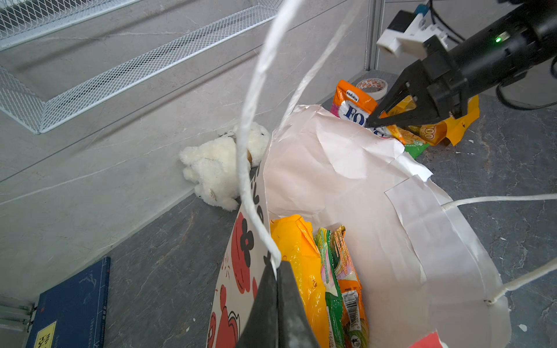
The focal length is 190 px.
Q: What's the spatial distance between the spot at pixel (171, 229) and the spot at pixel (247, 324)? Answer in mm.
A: Roughly 481 millimetres
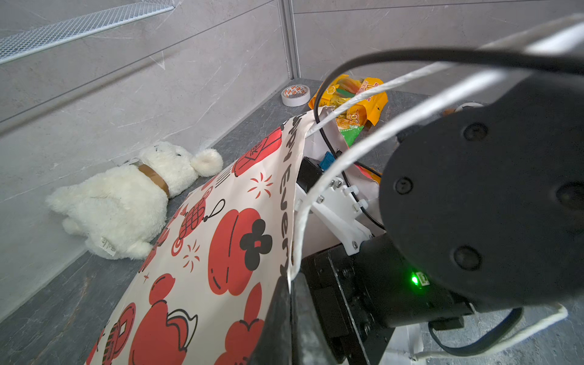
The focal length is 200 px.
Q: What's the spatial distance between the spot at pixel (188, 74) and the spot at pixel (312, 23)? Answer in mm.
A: Roughly 438 millimetres
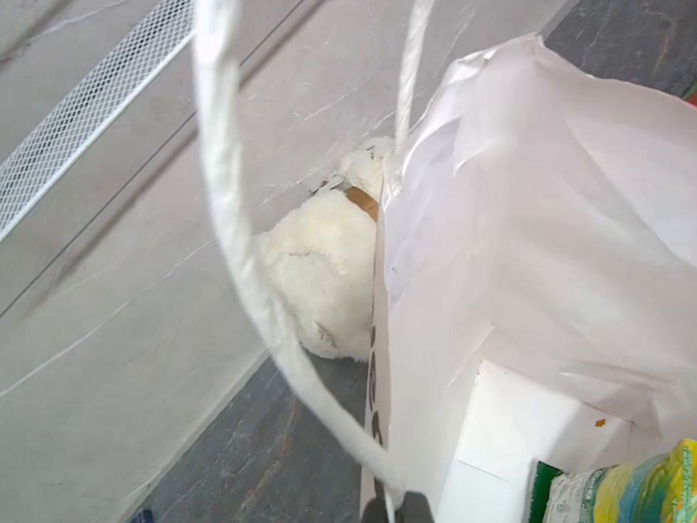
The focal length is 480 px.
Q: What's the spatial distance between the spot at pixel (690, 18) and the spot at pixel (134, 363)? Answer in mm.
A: Roughly 683 millimetres
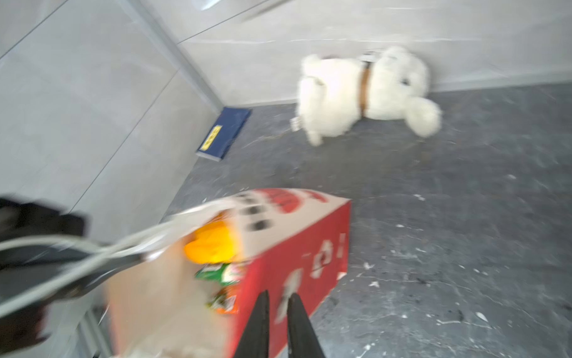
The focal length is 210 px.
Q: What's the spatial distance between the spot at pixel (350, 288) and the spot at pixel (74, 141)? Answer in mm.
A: Roughly 707 millimetres
